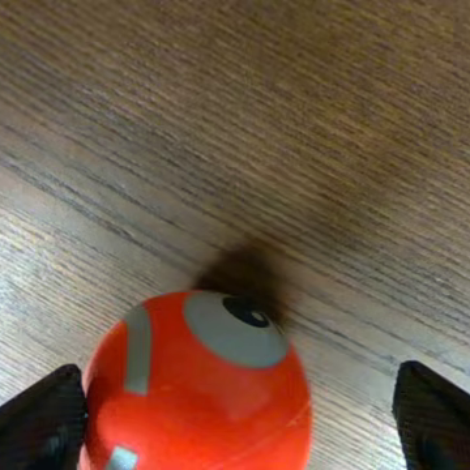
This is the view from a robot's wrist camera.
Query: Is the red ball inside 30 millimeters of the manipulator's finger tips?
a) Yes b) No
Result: a) Yes
